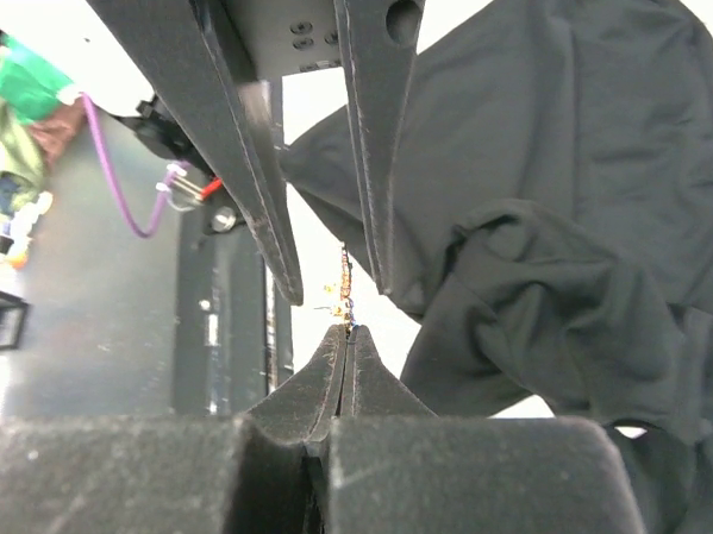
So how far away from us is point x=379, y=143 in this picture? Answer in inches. 4.7 in
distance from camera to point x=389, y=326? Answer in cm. 41.0 cm
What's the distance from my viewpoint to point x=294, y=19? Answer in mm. 129 mm
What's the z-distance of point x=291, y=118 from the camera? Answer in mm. 555 mm
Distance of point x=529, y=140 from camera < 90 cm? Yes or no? yes
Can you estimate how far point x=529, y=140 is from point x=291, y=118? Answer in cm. 28.5 cm
